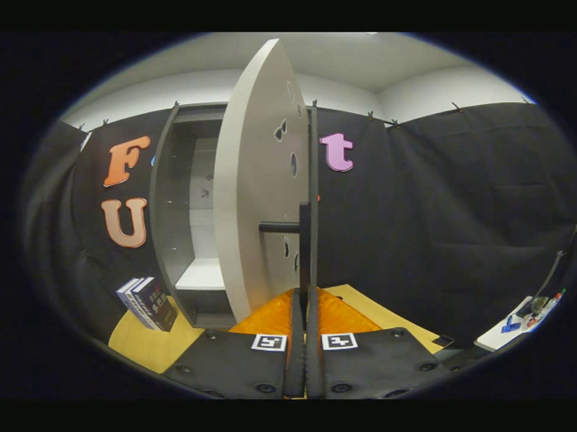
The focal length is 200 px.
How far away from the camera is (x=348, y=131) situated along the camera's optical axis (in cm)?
116.8

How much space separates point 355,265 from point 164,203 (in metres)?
1.07

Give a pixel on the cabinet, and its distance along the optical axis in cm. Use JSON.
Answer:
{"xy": [181, 204], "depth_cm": 61.6}

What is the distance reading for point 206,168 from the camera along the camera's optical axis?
0.71 m

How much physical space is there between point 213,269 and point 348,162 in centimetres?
100.2

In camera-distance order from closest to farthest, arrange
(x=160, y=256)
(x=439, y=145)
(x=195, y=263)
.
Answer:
(x=160, y=256) → (x=195, y=263) → (x=439, y=145)

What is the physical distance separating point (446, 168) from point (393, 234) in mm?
626

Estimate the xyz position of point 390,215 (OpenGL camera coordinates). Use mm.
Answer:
(670, 8, -1171)

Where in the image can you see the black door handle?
(304,252)

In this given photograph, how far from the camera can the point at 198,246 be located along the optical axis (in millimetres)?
718

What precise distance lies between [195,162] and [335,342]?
2.643 feet

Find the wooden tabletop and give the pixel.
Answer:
[148, 348]

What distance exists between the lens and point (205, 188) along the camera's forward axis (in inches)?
28.30

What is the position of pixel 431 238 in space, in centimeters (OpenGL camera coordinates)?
(88.0, -15.2, -97.7)

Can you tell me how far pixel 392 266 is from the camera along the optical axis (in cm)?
114.9

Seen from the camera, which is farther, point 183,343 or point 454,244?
point 454,244

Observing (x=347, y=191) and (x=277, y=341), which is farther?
(x=347, y=191)

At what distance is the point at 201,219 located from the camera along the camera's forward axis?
2.351ft

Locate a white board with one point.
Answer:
[508,333]

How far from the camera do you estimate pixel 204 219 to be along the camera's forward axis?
72.0 centimetres

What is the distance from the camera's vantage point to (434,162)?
98.4 cm
